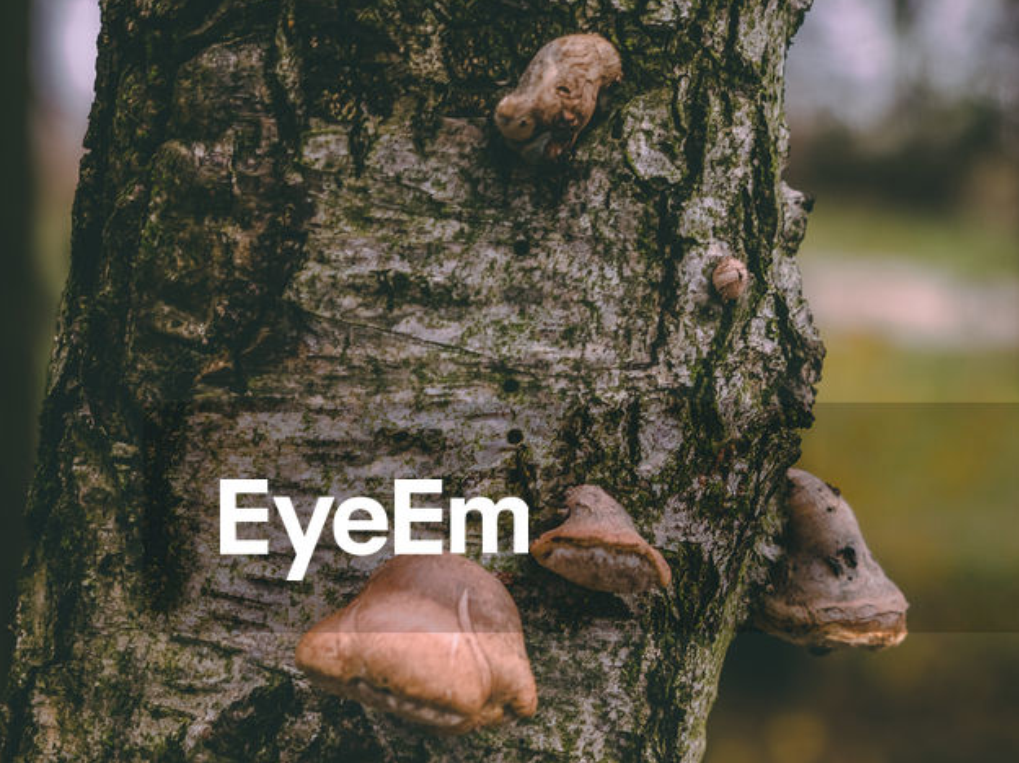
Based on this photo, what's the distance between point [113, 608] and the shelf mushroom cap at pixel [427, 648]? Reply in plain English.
Roughly 14.0 cm.
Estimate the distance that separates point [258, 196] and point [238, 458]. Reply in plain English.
Around 9.5 cm, point to point.
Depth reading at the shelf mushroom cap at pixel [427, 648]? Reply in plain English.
The camera is 58.4 cm from the shelf mushroom cap at pixel [427, 648].
